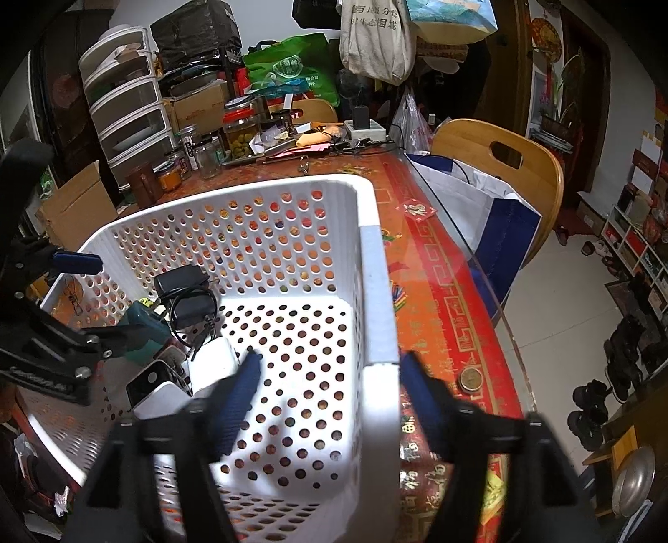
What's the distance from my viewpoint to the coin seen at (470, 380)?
about 7.0 inches

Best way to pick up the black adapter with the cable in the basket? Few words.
Grip the body, not the cable.

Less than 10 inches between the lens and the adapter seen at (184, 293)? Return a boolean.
true

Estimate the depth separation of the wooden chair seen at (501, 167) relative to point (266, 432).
about 11.6 inches

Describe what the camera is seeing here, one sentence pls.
A white perforated plastic basket holding chargers and other small electronics sits on a table with a red patterned cover in a cluttered room, with gripper fingers in the foreground.

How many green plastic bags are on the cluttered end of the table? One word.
One

